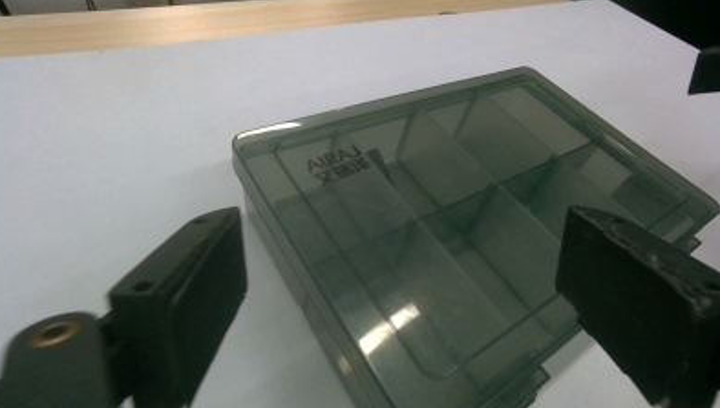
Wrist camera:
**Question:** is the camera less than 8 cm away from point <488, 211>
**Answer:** no

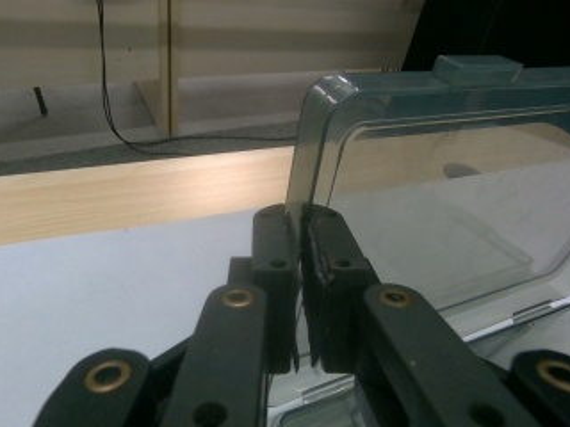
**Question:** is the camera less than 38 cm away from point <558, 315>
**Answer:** yes

